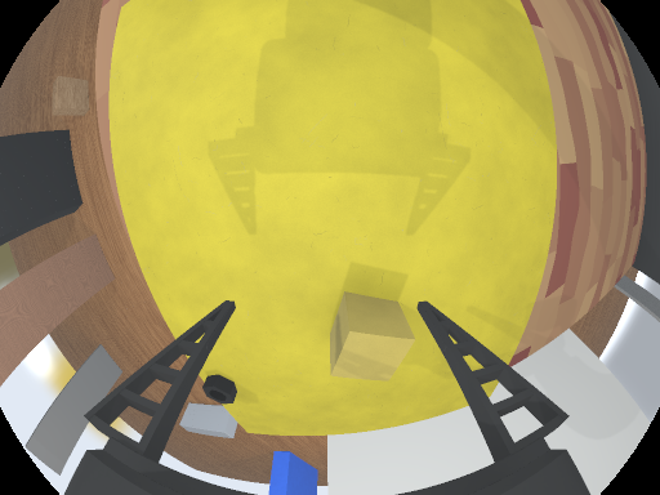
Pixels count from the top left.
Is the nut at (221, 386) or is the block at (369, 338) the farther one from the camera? the nut
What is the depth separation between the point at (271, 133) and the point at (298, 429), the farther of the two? about 11.8 centimetres
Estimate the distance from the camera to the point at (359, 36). about 9.5 centimetres
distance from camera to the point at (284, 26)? about 9.1 centimetres
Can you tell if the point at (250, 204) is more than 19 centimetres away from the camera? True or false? false
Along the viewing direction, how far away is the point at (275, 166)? about 12.5 centimetres
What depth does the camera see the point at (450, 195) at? about 13.2 centimetres
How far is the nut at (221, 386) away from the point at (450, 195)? about 26.0 centimetres
